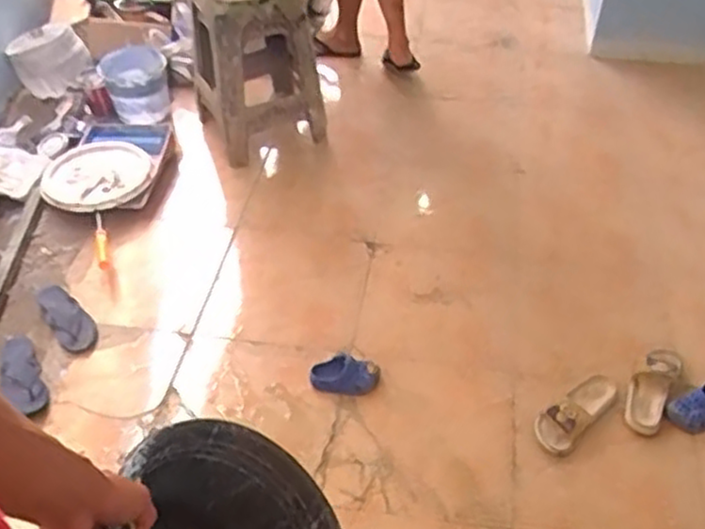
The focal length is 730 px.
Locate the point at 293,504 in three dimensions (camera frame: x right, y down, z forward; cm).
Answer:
(-7.5, 30.6, 94.2)

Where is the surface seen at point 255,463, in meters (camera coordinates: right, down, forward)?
(-0.123, 0.254, 0.945)

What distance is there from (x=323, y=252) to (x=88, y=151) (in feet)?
2.821

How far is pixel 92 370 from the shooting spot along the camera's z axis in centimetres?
182.3

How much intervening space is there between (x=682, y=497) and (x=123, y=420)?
1.243 meters

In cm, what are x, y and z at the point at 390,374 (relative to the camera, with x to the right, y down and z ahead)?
(9.2, 26.8, 179.1)

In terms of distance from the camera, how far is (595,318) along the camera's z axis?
1.853 metres

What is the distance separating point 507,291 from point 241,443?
1168 millimetres

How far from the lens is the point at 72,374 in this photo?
181.9 centimetres

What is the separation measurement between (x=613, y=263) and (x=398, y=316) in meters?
0.628

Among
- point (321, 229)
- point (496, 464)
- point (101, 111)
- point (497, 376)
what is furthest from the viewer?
point (101, 111)

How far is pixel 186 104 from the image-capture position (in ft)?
9.337

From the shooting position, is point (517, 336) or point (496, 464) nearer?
point (496, 464)

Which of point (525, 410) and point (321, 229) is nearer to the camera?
point (525, 410)

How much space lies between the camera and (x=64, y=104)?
265.0 centimetres

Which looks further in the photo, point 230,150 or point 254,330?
point 230,150

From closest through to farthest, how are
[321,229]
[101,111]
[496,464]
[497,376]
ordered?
[496,464], [497,376], [321,229], [101,111]

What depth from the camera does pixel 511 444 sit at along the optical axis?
1.627 m

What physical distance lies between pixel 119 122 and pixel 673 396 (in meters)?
1.956

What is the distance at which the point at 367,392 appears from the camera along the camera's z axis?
1.725 m

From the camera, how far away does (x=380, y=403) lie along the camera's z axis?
1726mm

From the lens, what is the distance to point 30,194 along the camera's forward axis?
226.1 cm

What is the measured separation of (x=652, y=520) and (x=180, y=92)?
2185 millimetres
